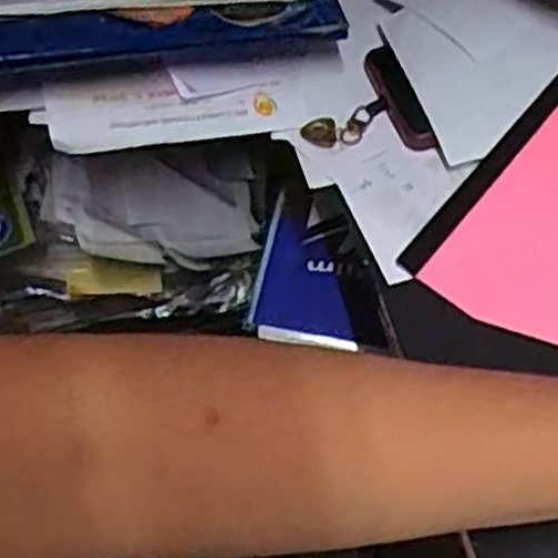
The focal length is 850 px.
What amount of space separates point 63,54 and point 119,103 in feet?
0.123

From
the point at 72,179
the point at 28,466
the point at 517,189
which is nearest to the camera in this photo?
the point at 28,466

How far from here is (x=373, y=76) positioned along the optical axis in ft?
1.593

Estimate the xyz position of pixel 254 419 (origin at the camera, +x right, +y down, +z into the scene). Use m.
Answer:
(-0.007, 0.044, 0.270)

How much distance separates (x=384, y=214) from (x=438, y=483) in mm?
193

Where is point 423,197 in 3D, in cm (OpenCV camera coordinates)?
(7.8, -4.4, 45.0)

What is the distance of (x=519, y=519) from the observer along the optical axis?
301 millimetres

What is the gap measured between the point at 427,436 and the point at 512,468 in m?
0.031

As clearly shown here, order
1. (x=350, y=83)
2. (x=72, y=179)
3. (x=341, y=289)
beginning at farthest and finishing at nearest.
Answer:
(x=72, y=179) → (x=341, y=289) → (x=350, y=83)

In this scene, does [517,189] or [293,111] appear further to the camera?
[293,111]

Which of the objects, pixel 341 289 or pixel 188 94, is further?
pixel 341 289

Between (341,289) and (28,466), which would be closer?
(28,466)

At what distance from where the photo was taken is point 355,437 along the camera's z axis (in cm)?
27.3

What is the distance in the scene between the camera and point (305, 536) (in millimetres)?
291

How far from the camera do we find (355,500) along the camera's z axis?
279 mm

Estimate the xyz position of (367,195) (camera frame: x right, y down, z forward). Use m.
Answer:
(0.047, -0.045, 0.454)

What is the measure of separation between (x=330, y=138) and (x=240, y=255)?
0.210 metres

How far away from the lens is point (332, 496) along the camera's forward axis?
277 mm

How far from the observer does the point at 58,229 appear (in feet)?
2.166

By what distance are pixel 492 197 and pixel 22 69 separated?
0.828 feet

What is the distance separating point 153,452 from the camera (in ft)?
0.887

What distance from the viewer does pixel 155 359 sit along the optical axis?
0.279 m

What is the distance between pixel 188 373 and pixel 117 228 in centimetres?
39.4
